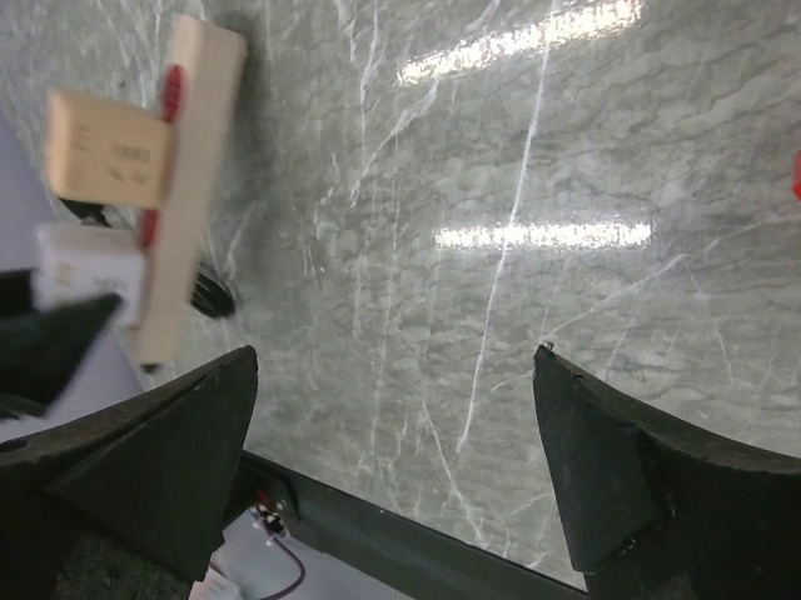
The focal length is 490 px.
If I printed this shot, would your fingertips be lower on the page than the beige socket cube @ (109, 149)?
Yes.
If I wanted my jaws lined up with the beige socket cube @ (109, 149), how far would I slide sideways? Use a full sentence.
The horizontal offset in the image from the tool tip to the beige socket cube @ (109, 149) is 17.2 centimeters left.
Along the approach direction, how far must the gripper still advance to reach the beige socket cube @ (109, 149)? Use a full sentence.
Ignoring sideways offset, the beige socket cube @ (109, 149) is ahead of the fingertips along the gripper's axis by 16.7 centimeters.
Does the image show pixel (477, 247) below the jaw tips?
No.
